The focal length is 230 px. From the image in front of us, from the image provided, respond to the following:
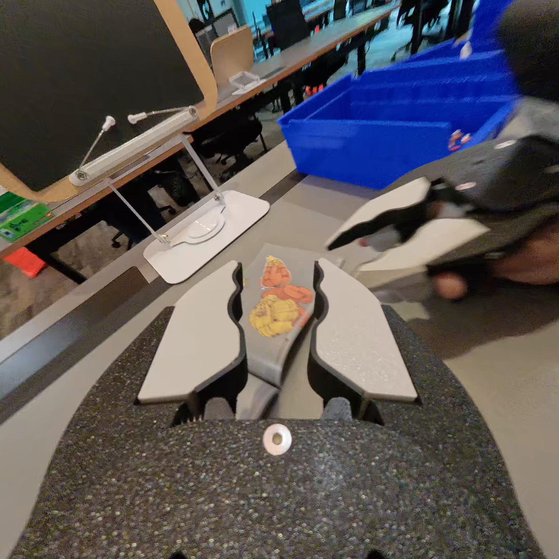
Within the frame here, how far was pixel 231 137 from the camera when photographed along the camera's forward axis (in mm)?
1959

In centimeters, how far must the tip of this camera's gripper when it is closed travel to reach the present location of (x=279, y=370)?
11.4

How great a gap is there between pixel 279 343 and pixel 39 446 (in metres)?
0.296

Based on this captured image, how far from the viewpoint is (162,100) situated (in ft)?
1.177

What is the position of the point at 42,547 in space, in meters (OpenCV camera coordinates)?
(-0.040, 0.045, 0.040)

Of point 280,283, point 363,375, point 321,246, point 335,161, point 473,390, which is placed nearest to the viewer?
point 363,375

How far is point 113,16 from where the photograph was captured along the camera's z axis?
30.8cm

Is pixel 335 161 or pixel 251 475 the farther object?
pixel 335 161

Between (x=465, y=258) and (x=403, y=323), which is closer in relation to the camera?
(x=403, y=323)

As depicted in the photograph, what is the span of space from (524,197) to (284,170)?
1.447 feet

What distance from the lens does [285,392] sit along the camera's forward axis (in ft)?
0.726

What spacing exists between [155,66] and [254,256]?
0.313 m

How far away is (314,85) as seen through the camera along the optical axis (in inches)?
98.10

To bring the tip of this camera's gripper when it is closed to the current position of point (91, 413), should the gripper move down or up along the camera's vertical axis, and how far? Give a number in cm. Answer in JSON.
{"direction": "down", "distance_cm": 4.2}

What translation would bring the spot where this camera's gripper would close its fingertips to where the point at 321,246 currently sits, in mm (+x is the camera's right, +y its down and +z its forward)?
(60, -37, 187)

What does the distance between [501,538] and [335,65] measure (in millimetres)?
3051

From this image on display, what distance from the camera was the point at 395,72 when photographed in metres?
0.415

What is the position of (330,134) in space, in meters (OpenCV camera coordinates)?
(0.078, -0.220, 0.356)

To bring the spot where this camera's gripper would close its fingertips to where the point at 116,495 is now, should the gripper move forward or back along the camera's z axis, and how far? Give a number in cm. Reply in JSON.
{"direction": "back", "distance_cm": 10.2}

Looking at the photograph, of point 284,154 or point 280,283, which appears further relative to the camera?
point 284,154

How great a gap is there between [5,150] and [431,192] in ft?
1.540

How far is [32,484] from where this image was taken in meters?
0.235

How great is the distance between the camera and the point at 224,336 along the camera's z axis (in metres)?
0.079

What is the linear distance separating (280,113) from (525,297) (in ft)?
13.868

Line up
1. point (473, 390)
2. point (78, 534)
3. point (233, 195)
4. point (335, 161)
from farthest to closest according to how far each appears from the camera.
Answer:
point (233, 195)
point (335, 161)
point (473, 390)
point (78, 534)

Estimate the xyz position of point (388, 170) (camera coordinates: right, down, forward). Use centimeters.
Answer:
(15.5, -15.6, 33.5)

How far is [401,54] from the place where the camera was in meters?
3.699
